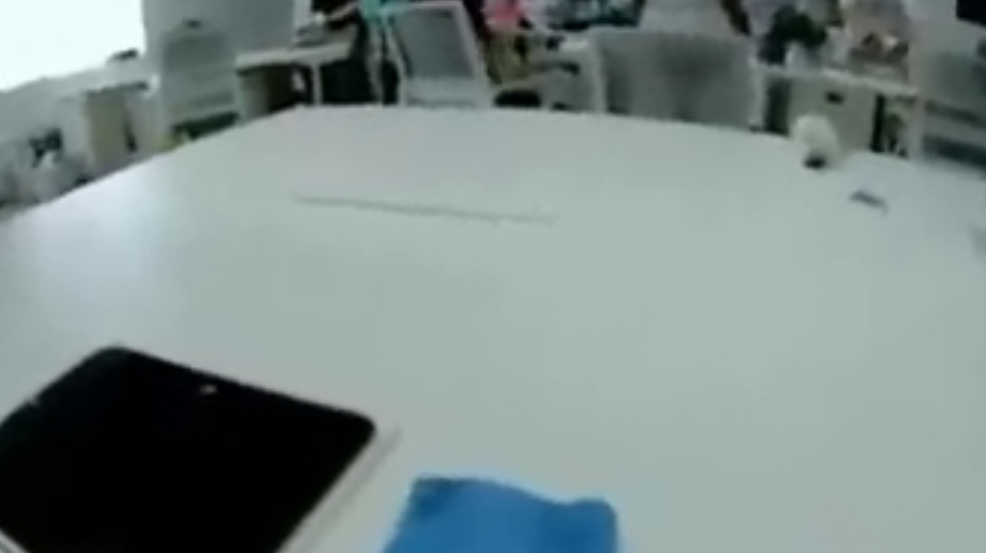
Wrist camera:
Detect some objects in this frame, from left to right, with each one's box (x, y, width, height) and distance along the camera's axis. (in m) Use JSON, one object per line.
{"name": "white office chair", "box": [155, 21, 90, 122], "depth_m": 3.445}
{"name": "white office chair", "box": [379, 0, 117, 108], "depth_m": 2.141}
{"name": "white office chair", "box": [589, 27, 173, 102], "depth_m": 1.657}

